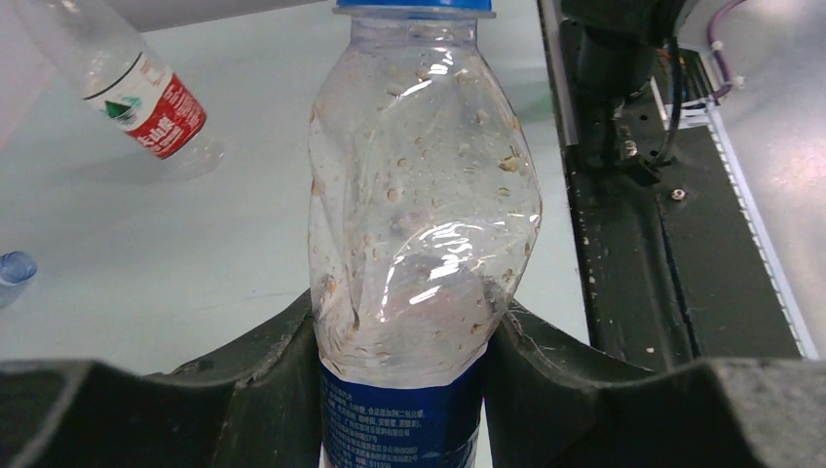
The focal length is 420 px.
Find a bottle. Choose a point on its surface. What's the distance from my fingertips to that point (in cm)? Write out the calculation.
Where the fingertips would meet: pixel (409, 285), depth ≈ 14.9 cm
Bottle: pixel (128, 83), depth ≈ 35.1 cm
Forward = object depth − fingertip depth = 35.1 − 14.9 = 20.2 cm
Right of the fingertips ≈ -24.2 cm
Down from the fingertips ≈ -14.6 cm
Straight-line distance = √(forward² + right² + down²) = √(20.2² + (-24.2)² + (-14.6)²) = 34.7 cm
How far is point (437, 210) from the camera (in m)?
0.09
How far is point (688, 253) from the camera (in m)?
0.31
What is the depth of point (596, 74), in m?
0.36
